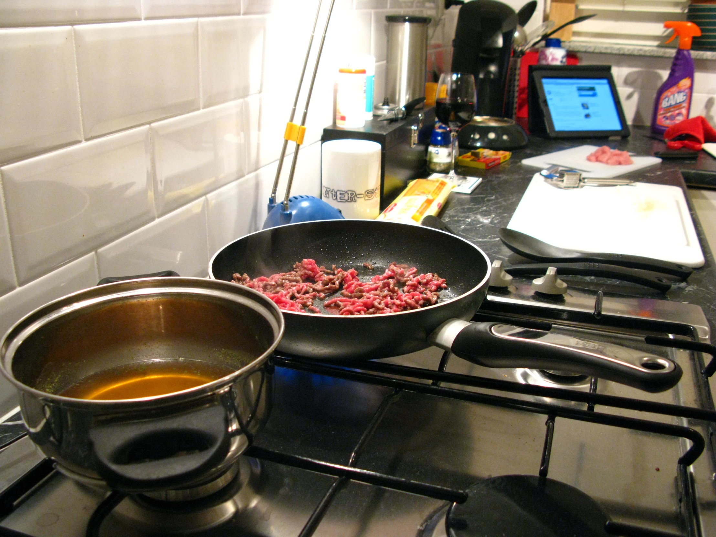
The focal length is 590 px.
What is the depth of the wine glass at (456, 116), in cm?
148.6
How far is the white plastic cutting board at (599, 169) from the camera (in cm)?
163.5
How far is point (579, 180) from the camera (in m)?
1.414
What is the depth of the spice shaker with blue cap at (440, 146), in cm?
147.9
